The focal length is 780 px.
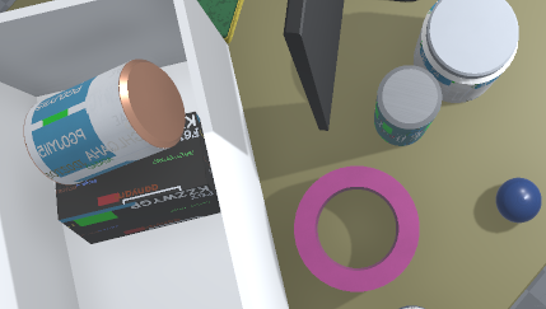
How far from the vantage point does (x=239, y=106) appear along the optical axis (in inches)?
29.70

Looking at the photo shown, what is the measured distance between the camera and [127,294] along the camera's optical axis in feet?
2.51

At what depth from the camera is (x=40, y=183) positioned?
0.75 metres

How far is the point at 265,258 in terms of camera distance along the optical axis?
0.66 metres

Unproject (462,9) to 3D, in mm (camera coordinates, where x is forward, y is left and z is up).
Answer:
(636, -158, 121)

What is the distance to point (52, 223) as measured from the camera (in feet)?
2.48

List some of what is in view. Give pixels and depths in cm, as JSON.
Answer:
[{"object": "jar", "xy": [467, 42], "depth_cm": 63.3}, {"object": "ball", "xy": [518, 200], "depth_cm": 69.4}]

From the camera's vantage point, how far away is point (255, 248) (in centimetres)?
61.6

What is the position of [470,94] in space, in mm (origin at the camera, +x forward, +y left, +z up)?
(702, -181, 55)

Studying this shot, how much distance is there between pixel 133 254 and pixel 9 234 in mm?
138

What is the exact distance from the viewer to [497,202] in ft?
2.34

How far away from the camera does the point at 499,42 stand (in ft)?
2.07
